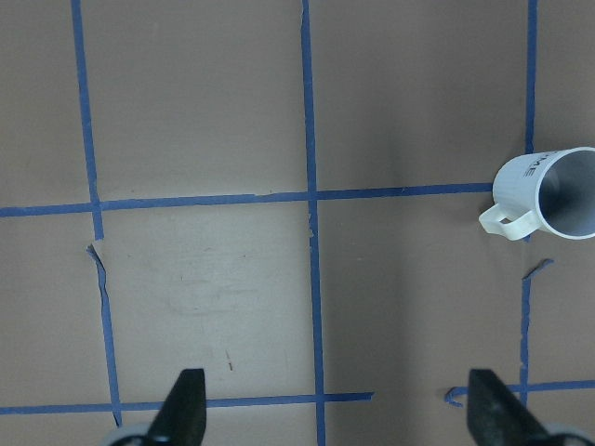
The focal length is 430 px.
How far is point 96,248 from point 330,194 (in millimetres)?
266

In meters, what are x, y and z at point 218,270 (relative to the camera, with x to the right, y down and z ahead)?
(-0.092, 0.052, 0.483)

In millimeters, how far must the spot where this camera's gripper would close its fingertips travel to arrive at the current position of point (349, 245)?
325

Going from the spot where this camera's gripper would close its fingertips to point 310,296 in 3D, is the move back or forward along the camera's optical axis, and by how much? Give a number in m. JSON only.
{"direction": "forward", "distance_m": 0.328}

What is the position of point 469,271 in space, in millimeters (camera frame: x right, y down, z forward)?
(191, 53, 487)

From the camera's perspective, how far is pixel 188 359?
496 mm

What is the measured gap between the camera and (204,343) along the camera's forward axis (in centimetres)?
49.4

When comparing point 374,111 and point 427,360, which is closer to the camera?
point 374,111

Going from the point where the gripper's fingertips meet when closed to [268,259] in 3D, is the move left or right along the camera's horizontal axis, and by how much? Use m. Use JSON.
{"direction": "left", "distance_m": 0.048}

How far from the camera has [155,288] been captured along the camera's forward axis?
1.591ft

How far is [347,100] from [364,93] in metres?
0.020

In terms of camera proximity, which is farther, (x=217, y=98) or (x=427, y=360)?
(x=427, y=360)

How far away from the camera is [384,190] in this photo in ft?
1.553

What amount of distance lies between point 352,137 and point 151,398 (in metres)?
0.378

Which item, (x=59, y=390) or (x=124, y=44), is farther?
(x=59, y=390)

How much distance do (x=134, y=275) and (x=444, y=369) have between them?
0.371 metres

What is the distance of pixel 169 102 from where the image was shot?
46.0cm

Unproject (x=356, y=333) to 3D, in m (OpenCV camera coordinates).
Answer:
(0.065, 0.124, 0.494)

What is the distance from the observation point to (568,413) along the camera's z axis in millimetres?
509

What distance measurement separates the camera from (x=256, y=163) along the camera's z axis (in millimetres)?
469

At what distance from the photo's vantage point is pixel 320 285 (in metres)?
0.487

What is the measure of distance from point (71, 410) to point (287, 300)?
28.6 cm

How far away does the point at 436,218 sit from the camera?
47.9 centimetres

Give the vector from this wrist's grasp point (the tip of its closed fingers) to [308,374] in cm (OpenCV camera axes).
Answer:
(-0.3, 11.7, 34.0)

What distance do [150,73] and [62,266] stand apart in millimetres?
233
